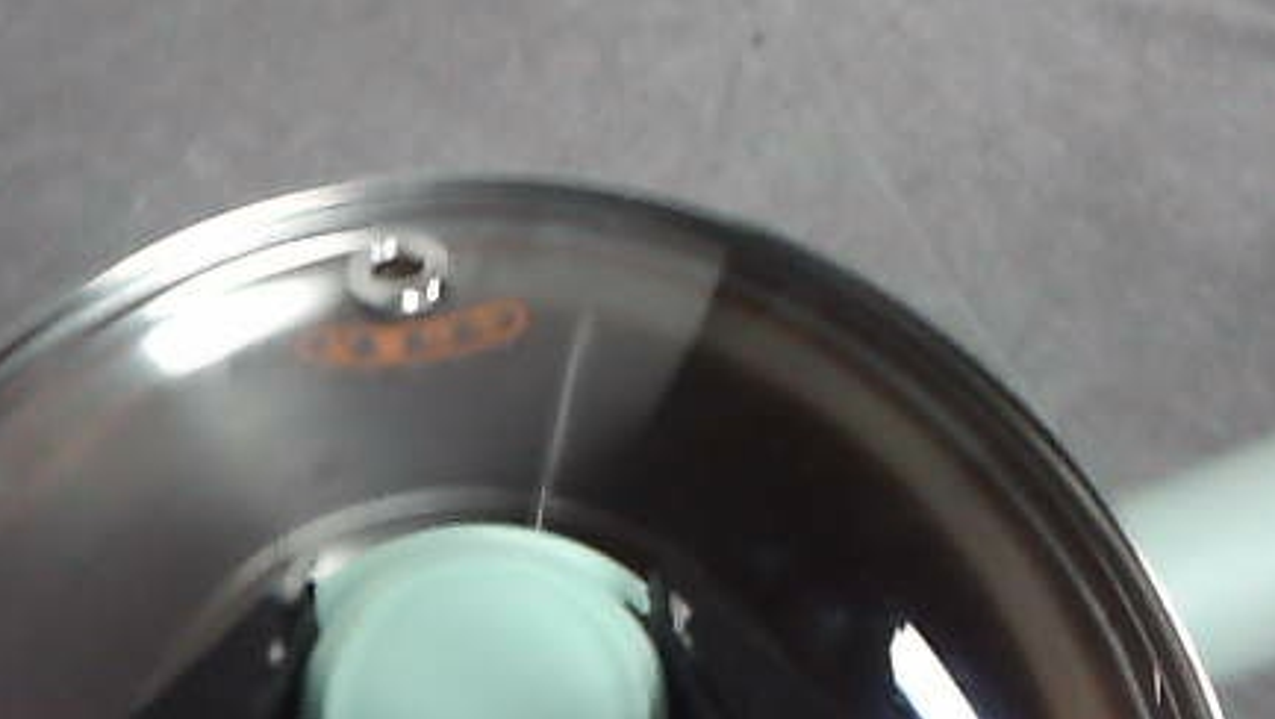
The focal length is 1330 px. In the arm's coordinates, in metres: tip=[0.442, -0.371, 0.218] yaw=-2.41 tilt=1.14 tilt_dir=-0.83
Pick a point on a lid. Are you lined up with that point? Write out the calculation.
Lid: pixel (325, 372)
Going straight down, the gripper lands at: (492, 620)
Error right in the picture ≈ -0.025 m
Error up in the picture ≈ 0.064 m
Picture right, in the arm's axes = (cos(yaw), sin(yaw)) = (cos(-2.41), sin(-2.41)) = (-0.744, -0.668)
Picture up, in the arm's axes = (-sin(yaw), cos(yaw)) = (0.668, -0.744)
Move = error right × picture right + error up × picture up = -0.025 × (-0.744, -0.668) + 0.064 × (0.668, -0.744) = (0.061, -0.031) m
Target = tip + move = (0.442, -0.371) + (0.061, -0.031) = (0.503, -0.402) m
Length of the move = √(0.061² + (-0.031)²) = 0.068 m
Lined up (within 0.02 m)? 0.068 ≥ 0.02, so no
